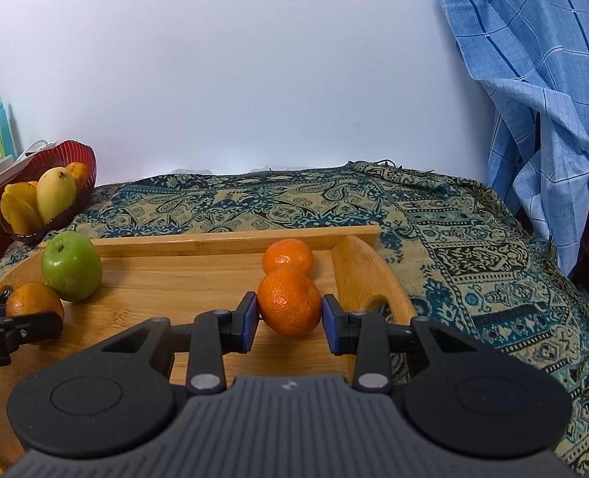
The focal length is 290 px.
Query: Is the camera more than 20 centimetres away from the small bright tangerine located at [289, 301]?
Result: No.
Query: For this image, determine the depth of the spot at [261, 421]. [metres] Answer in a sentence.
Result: Relative to the camera, the spot at [261, 421] sits at a depth of 0.046 metres.
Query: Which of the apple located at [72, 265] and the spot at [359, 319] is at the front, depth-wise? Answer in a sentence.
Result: Of the apple located at [72, 265] and the spot at [359, 319], the shallower in depth is the spot at [359, 319].
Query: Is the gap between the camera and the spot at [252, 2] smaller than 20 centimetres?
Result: No.
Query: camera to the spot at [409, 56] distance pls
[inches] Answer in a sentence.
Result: The distance between the lens and the spot at [409, 56] is 16.7 inches.
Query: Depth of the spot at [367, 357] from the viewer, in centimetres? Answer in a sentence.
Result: From the lens, the spot at [367, 357] is about 6.9 centimetres away.
